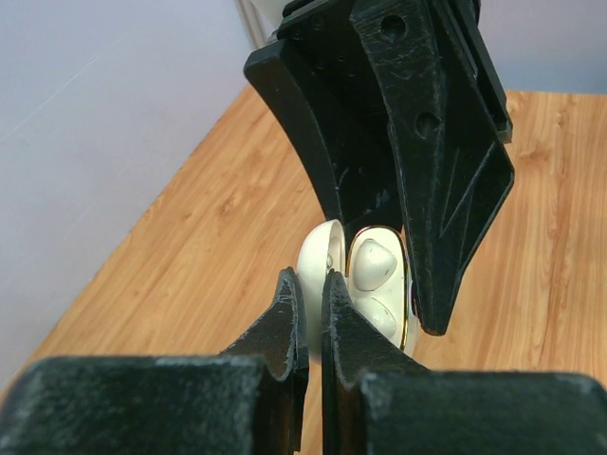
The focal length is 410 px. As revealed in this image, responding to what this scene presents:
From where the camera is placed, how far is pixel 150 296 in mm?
612

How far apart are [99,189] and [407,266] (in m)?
0.62

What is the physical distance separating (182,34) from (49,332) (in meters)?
0.54

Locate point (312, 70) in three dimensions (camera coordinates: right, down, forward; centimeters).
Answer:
(0.4, -6.1, 15.9)

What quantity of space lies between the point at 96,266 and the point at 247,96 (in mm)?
458

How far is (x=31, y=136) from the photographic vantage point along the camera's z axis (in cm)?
55.1

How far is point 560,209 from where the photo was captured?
52.8 centimetres

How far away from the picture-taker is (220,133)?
82.5 centimetres

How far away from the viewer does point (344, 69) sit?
6.16 inches

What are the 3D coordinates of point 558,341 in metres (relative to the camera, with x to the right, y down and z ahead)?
(0.277, 0.124, 0.430)

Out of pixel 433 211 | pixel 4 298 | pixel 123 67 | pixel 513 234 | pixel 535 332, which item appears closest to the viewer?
pixel 433 211

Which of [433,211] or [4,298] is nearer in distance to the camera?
[433,211]

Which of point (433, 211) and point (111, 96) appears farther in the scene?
point (111, 96)

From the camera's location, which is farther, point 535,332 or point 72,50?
point 72,50

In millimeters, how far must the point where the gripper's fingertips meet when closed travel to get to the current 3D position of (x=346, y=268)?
14

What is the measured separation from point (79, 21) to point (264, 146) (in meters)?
0.33

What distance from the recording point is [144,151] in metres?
0.71

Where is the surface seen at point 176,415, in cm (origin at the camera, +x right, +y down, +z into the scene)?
(-1.0, 1.5, 3.2)

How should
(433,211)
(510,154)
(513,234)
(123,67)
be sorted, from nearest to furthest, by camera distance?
(433,211) < (513,234) < (510,154) < (123,67)

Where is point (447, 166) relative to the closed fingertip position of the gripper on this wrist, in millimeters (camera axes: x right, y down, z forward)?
(49, -42, 2)

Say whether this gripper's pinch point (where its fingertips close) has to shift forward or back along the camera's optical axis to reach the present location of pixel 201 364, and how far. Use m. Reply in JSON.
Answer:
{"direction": "back", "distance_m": 0.114}

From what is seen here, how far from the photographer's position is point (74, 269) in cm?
63.9

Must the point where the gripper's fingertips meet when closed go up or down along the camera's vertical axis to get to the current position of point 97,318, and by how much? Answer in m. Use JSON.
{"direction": "down", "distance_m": 0.116}

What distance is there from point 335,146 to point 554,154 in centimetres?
55.7

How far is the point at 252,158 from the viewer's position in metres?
0.75

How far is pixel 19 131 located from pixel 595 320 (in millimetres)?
729

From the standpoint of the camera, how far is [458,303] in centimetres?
48.6
